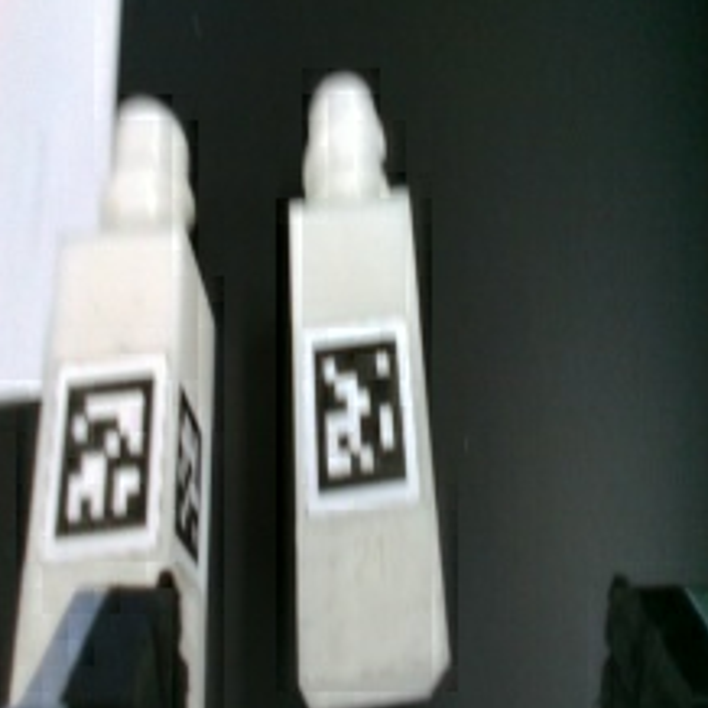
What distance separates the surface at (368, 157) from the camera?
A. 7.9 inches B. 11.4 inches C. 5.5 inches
C.
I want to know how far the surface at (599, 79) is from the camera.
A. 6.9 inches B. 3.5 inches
A.
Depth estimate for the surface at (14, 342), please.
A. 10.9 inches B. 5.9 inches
B.
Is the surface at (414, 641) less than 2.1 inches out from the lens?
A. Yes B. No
B.
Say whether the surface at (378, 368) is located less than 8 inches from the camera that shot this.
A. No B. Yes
B.
